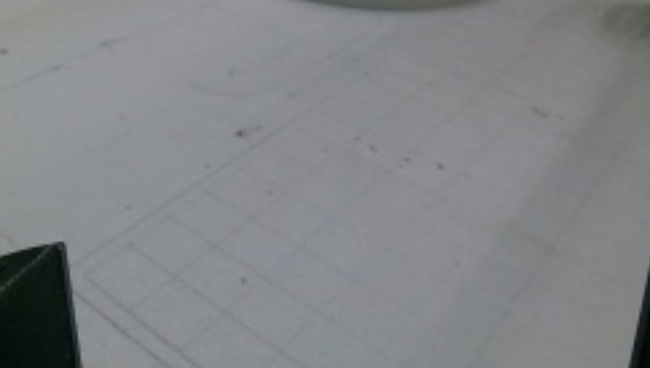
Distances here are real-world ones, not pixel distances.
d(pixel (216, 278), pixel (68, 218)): 2.6 inches
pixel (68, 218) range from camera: 8.6 inches
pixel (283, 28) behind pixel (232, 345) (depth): 7.6 inches
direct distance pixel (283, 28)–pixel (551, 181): 7.5 inches
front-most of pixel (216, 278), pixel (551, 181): pixel (216, 278)
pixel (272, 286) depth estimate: 7.8 inches
